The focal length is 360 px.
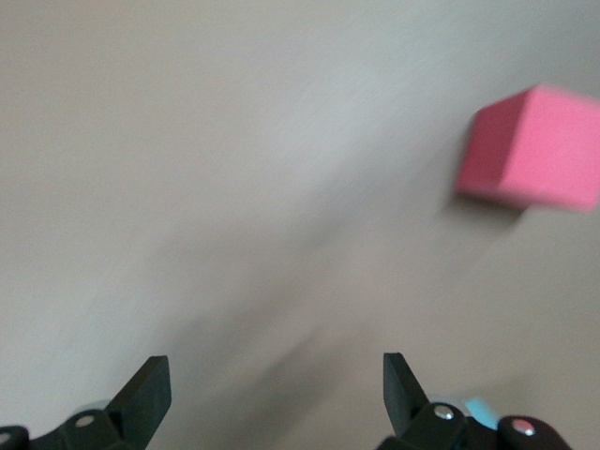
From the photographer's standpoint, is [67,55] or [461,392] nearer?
[67,55]

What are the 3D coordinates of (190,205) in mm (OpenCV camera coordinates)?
(-81, -15, 262)

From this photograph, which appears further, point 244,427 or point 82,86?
point 244,427

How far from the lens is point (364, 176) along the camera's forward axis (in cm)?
26.6

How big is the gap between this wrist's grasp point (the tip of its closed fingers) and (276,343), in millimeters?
113

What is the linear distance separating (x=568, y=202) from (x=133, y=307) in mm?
304

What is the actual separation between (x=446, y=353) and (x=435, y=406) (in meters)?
0.189

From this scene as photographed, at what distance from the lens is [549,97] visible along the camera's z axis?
219 mm

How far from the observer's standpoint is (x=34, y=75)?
0.825 ft

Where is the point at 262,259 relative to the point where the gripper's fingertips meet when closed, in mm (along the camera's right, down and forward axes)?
(-18, -36, 104)

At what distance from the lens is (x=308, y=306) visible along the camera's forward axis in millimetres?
271

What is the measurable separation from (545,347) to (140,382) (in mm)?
294

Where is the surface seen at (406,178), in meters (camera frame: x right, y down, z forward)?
(0.077, -0.035, 0.267)

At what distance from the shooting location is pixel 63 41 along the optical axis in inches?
9.87

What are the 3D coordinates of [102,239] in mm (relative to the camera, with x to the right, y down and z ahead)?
(-145, 9, 262)

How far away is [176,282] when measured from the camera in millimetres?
266

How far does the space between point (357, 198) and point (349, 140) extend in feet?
0.140

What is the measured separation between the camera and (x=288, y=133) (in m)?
0.261

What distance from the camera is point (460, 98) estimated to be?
0.869ft

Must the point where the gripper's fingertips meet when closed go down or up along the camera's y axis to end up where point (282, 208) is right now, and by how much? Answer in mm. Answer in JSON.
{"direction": "up", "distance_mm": 73}

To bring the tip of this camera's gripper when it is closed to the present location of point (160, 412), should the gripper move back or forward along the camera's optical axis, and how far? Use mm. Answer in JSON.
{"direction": "back", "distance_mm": 26}

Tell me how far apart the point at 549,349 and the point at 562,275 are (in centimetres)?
5.9

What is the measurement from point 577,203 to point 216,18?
270mm

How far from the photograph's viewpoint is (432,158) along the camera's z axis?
0.877 feet

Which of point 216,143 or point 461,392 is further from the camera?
point 461,392
